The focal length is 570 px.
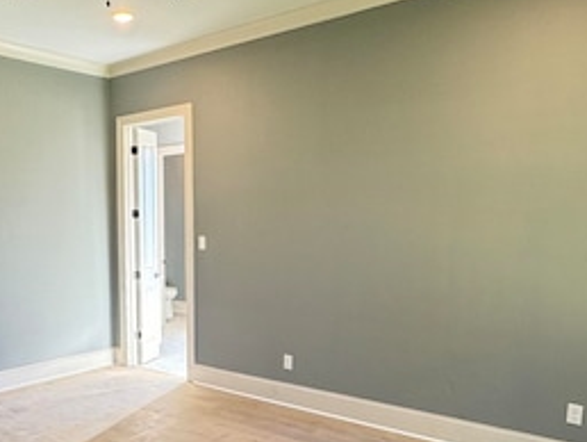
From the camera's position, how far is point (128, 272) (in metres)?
5.36

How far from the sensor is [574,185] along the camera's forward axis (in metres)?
3.52

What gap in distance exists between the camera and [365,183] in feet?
13.5

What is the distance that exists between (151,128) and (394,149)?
2652 mm

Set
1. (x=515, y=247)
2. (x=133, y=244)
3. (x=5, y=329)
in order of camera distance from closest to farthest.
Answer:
(x=515, y=247)
(x=5, y=329)
(x=133, y=244)

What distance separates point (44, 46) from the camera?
460 cm

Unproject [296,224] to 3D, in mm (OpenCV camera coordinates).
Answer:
(-32, 55, 4368)

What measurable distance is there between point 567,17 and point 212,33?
236 centimetres

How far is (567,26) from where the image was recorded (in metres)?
3.56

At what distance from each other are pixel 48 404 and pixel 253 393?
1.65m

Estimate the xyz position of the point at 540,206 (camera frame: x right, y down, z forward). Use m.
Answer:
(1.29, -0.04, 3.60)

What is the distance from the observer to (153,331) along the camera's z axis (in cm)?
563

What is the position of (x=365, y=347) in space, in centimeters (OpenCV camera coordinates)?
(44, 90, 406)

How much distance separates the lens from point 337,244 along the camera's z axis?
4200mm

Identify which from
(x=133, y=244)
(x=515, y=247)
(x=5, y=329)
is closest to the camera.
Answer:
(x=515, y=247)

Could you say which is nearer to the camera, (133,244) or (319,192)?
(319,192)

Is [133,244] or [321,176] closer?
[321,176]

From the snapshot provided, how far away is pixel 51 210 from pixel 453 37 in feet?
11.0

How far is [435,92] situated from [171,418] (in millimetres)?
2763

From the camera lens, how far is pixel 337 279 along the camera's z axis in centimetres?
419

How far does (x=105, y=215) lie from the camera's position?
5380mm

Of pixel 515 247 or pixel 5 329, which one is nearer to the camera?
pixel 515 247

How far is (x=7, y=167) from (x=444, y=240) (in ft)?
11.1
